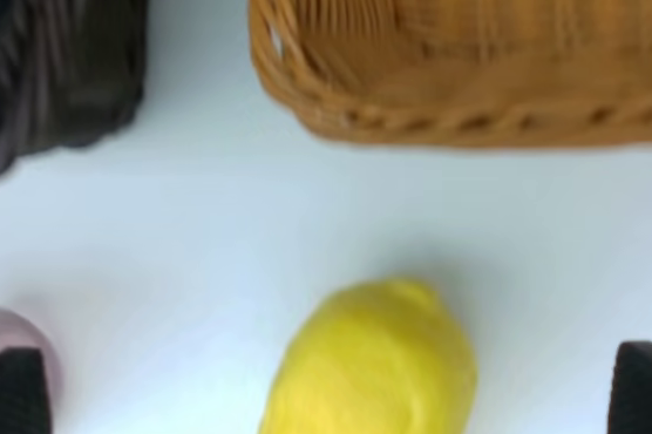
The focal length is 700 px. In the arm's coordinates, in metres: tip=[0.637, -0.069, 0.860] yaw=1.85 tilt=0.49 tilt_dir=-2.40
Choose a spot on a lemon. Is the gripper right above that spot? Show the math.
Lemon: pixel (369, 385)
Spot straight below the gripper: (389, 323)
Error right in the image ≈ -0.004 m
Error up in the image ≈ -0.015 m
Image right, in the arm's axes = (cos(yaw), sin(yaw)) = (cos(1.85), sin(1.85)) = (-0.276, 0.961)
Image up, in the arm's axes = (-sin(yaw), cos(yaw)) = (-0.961, -0.276)
Move = error right × image right + error up × image up = -0.004 × (-0.276, 0.961) + (-0.015) × (-0.961, -0.276) = (0.016, 0.000) m
Goal = tip + move = (0.637, -0.069) + (0.016, 0.000) = (0.653, -0.069) m
Length of the move = √(0.016² + 0.000²) = 0.016 m
Lined up (within 0.02 m)? 0.016 < 0.02, so yes
